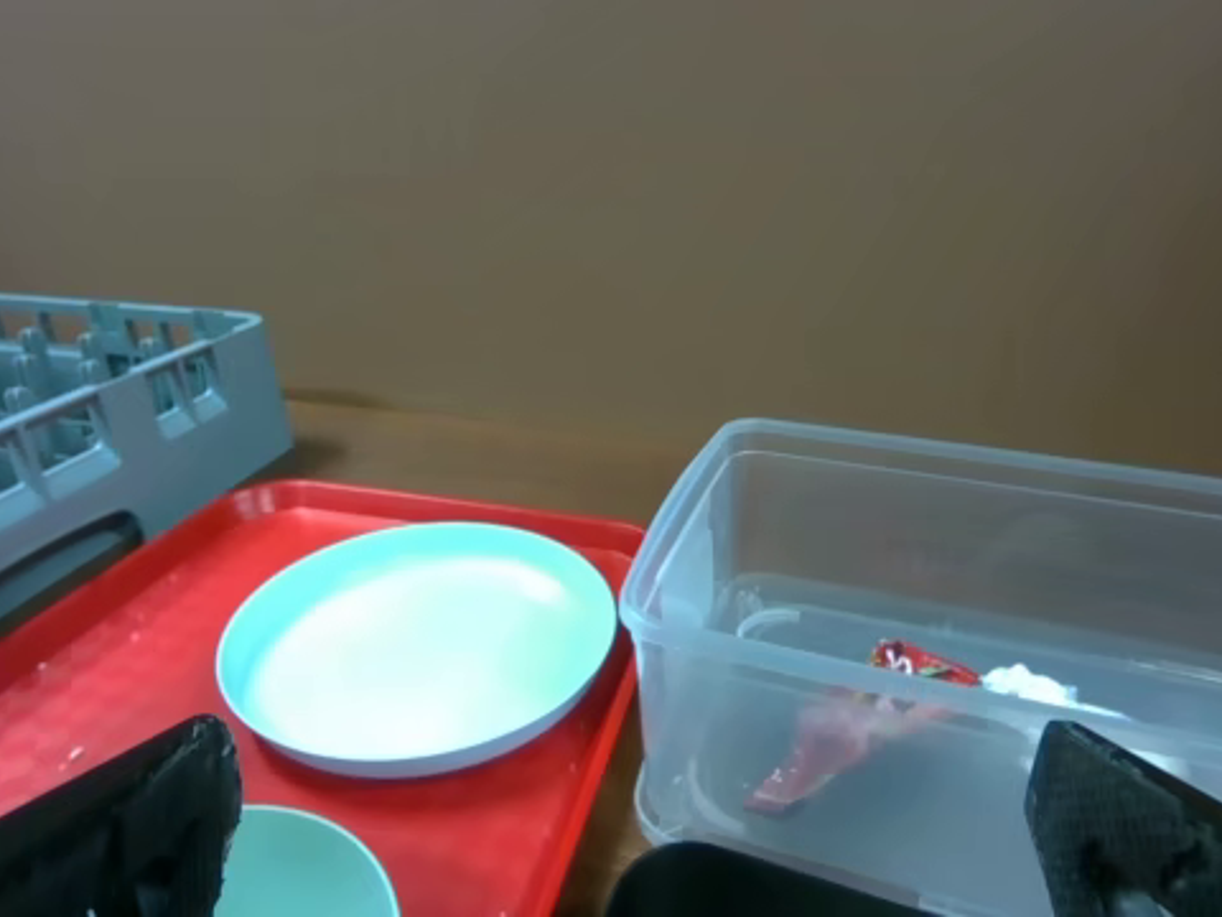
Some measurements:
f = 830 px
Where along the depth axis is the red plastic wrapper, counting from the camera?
Roughly 25.4 centimetres from the viewpoint.
